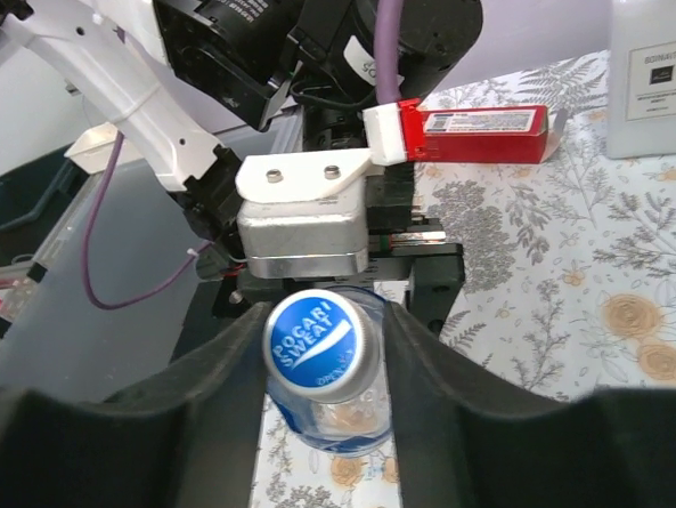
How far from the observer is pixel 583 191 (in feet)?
1.445

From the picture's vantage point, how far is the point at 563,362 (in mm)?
350

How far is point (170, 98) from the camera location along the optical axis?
421 mm

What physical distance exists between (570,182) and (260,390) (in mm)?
438

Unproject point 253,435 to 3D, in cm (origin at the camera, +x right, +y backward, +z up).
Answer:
(-2.0, -10.4, -4.2)

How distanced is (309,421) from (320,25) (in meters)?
0.170

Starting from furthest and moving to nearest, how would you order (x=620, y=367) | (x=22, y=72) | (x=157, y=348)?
(x=22, y=72), (x=157, y=348), (x=620, y=367)

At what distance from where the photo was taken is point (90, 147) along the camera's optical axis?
36.25 inches

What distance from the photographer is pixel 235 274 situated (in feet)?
1.822

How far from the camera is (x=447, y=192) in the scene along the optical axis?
0.511 metres

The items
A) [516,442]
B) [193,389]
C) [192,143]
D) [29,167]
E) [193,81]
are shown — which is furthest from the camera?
[29,167]

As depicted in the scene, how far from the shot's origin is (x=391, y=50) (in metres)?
0.137

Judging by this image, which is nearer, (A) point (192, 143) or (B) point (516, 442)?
(B) point (516, 442)

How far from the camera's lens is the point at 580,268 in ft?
1.284

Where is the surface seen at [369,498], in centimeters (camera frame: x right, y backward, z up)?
(2.4, -34.3, -18.8)

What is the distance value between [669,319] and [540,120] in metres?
0.232

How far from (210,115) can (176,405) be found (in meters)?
0.826

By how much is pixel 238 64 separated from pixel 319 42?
49mm

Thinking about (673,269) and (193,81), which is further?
(673,269)

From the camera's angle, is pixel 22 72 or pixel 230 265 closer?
pixel 230 265

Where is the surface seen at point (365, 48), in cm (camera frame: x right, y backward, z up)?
(1.2, -18.9, 8.7)

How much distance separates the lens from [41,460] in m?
0.034

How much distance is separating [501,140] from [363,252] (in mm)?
396
